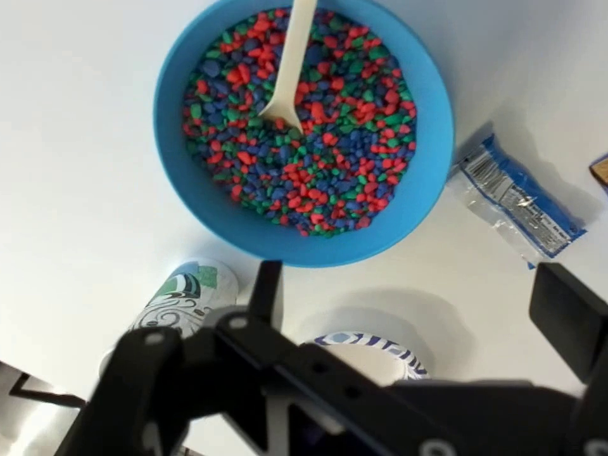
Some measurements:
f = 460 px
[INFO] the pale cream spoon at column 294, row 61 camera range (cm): 25.1
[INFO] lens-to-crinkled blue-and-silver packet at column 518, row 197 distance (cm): 32.4
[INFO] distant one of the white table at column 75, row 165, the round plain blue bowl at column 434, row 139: white table
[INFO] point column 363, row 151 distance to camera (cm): 30.6
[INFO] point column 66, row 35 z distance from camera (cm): 32.2
